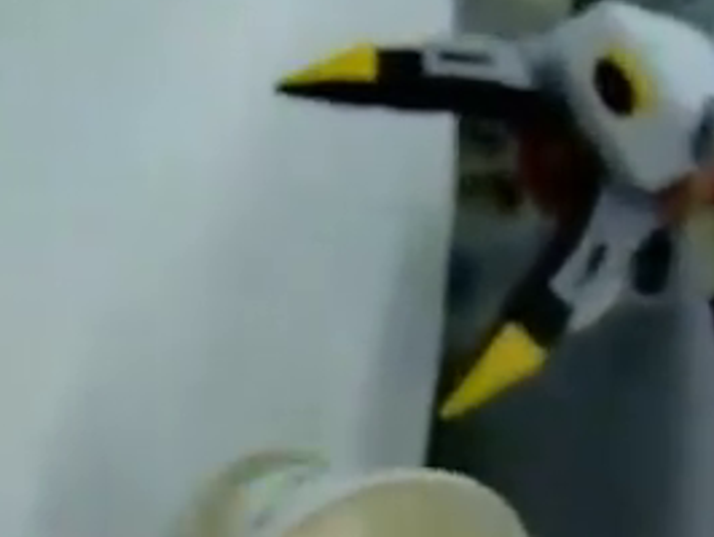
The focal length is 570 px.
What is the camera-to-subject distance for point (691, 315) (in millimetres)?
305

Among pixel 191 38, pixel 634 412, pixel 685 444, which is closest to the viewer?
pixel 685 444

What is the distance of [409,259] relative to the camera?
0.386m

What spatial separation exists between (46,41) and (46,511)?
30.6cm

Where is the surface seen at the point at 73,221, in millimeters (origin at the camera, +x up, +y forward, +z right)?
(31, 298, -159)

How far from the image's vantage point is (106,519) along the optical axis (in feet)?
0.828

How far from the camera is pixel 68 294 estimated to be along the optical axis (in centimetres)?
28.4

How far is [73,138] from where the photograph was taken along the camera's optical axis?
315mm

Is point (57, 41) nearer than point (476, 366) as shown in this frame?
No

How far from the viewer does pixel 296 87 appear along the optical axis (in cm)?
25.5

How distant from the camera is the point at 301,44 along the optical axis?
1.364 feet

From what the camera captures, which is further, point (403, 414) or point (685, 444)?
point (403, 414)

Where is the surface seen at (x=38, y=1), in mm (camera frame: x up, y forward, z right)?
(207, 339, -215)

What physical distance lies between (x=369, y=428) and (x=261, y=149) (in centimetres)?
18.9

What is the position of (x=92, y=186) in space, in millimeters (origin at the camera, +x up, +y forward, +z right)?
(52, 310, -153)

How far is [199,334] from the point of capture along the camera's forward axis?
0.308m

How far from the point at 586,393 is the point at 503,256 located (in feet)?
0.387

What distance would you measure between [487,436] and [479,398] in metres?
0.159

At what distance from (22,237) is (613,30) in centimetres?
31.1

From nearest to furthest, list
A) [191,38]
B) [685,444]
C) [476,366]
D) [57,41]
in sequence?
[476,366] < [685,444] < [57,41] < [191,38]

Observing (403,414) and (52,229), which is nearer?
(52,229)

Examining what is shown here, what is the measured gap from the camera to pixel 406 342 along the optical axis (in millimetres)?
363

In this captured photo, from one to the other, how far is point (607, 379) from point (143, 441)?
27.4cm
